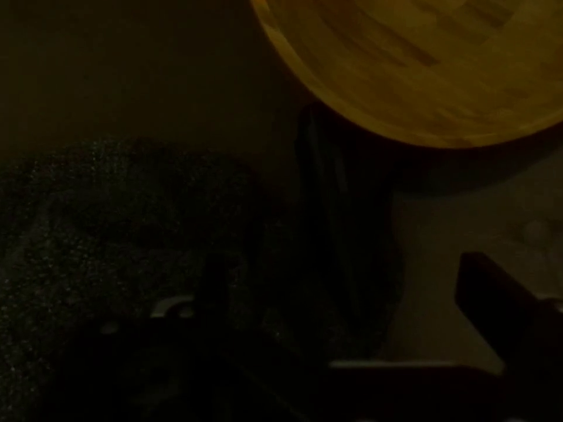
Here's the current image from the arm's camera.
**Question:** How much farther into the scene does pixel (x=52, y=30) lie than pixel (x=49, y=269)? (in mm)
**Answer:** Pixel (x=52, y=30) is farther by 112 millimeters.

**Question:** From where this photo was taken, how far away is pixel (x=61, y=214)? (in mm)
**Answer:** Looks like 218 millimeters.

**Question:** Say how far pixel (x=73, y=217) is from pixel (x=61, y=214). (in mm)
**Answer:** Roughly 6 millimeters.

**Question:** What is the distance between the camera and pixel (x=347, y=51)? (in mm)
**Answer:** Roughly 333 millimeters.

